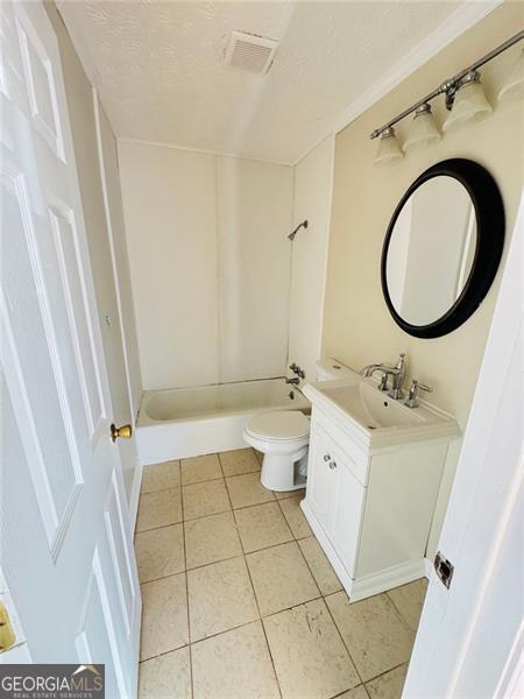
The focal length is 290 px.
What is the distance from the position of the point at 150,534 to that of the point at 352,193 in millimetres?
2344

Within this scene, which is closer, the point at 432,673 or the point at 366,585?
the point at 432,673

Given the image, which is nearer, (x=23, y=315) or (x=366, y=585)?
(x=23, y=315)

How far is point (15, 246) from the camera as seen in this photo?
18.3 inches

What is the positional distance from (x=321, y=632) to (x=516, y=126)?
2.03m

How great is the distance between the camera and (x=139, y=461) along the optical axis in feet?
7.03

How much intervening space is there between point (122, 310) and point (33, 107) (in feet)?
4.94

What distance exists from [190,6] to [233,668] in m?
2.47

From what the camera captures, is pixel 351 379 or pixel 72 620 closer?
pixel 72 620

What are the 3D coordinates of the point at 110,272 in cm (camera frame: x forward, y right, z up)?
(170, -89, 45)

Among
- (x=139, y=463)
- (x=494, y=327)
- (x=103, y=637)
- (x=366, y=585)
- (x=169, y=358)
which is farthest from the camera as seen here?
(x=169, y=358)

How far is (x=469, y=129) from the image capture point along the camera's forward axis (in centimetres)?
112

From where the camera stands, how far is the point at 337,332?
6.69ft

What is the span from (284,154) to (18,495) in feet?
8.77

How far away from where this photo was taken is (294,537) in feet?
5.36

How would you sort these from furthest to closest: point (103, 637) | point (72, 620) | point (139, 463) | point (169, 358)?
point (169, 358)
point (139, 463)
point (103, 637)
point (72, 620)

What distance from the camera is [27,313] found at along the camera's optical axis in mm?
490

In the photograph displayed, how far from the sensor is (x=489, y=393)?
0.43m

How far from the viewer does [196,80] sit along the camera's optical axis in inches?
57.8

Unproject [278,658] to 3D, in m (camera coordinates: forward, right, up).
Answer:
(1.12, 0.07, -1.19)

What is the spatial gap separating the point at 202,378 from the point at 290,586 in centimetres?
182

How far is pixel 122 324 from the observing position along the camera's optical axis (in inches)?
77.0

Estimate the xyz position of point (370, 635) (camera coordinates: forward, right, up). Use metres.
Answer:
(1.20, 0.45, -1.19)
